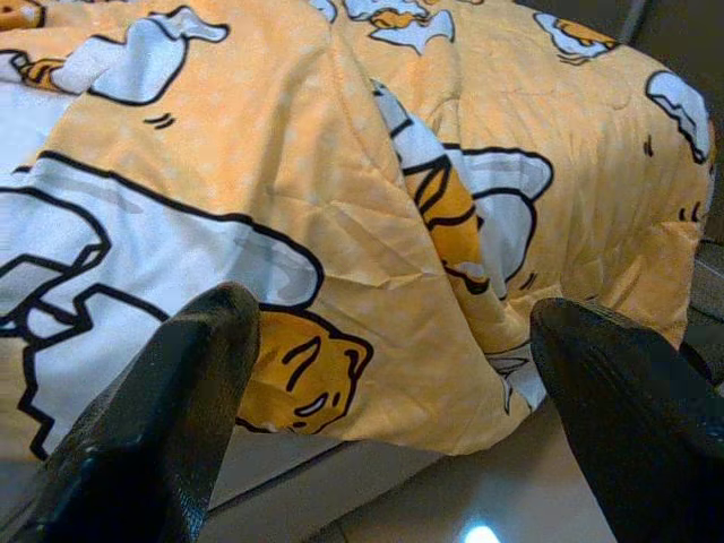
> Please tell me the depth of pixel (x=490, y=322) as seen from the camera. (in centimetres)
Its depth is about 42.6cm.
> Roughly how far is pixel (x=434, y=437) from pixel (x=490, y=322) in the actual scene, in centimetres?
Straight line: 11.8cm.
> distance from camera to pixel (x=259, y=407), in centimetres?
The camera is 35.9cm from pixel (x=259, y=407).
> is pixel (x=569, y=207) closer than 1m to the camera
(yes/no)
yes
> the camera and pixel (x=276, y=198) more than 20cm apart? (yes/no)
yes
